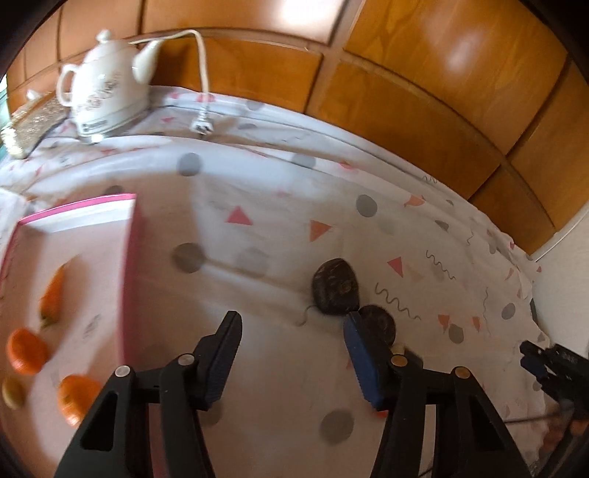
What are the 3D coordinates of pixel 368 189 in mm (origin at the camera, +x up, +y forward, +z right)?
(88, 278, 100)

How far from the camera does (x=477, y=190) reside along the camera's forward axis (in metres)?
0.348

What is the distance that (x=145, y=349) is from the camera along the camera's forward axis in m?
0.130

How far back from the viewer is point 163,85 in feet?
0.973

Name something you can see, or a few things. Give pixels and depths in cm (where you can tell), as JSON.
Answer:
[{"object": "small yellowish fruit", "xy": [13, 393]}, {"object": "glittery box", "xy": [31, 122]}, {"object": "pink-rimmed tray", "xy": [131, 265], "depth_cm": 14.3}, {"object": "white electric kettle", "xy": [105, 92]}]

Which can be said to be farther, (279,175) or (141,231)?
(279,175)

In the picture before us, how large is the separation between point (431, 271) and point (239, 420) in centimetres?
27.9

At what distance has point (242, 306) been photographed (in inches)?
6.78

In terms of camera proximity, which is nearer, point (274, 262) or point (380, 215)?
point (274, 262)

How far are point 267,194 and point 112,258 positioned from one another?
0.174m

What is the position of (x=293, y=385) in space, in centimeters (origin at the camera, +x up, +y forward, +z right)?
(-9.7, 15.0, 0.1)

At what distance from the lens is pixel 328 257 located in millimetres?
224

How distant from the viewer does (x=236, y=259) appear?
7.54 inches

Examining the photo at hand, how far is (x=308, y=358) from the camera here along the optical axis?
16.5 centimetres

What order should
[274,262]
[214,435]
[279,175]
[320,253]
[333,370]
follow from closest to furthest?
[214,435] → [333,370] → [274,262] → [320,253] → [279,175]

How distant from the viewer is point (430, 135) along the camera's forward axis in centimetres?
30.2

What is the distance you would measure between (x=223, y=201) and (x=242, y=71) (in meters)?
0.262

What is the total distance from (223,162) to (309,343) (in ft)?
0.682
